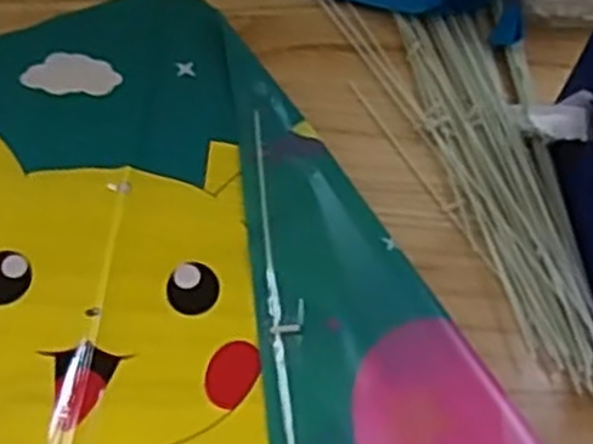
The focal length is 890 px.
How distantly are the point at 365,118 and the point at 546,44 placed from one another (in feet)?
0.555

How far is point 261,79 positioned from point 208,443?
0.272 m

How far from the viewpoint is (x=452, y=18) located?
2.295 feet

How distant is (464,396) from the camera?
51.1cm

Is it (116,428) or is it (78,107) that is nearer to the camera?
(116,428)

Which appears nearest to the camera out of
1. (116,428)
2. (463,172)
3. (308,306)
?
(116,428)

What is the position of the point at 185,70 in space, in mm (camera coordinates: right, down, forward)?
(-82, -111, 653)

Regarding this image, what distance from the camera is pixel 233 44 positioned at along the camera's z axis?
26.26 inches

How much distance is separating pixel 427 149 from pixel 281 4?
17.4 cm

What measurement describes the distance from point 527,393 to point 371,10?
12.78 inches

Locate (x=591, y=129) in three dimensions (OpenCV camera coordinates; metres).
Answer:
(0.180, -0.057, 0.574)

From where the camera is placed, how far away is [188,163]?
60.7 cm

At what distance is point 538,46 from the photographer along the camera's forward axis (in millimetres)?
708

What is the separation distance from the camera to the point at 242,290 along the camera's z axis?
21.89 inches

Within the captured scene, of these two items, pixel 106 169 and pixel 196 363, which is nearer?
pixel 196 363

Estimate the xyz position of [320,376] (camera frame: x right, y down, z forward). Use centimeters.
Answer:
(1.3, 9.0, 52.2)

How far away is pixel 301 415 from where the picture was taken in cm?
50.9

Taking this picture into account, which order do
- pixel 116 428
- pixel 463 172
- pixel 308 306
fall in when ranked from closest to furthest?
pixel 116 428
pixel 308 306
pixel 463 172

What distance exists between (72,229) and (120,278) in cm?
5.0

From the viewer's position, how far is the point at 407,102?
0.651m

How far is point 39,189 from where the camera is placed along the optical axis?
0.587m

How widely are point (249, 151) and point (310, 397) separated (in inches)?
7.26

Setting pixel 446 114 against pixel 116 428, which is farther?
pixel 446 114
